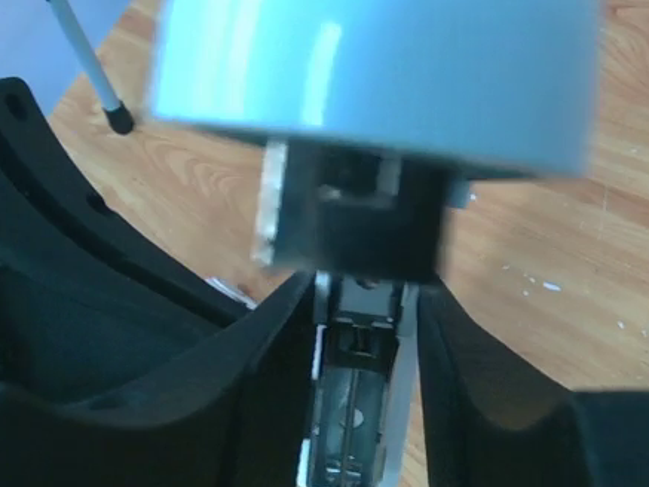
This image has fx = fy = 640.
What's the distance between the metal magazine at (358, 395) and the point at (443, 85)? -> 7.2 centimeters
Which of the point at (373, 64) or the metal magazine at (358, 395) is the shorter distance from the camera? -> the point at (373, 64)
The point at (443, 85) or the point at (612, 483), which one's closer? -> the point at (612, 483)
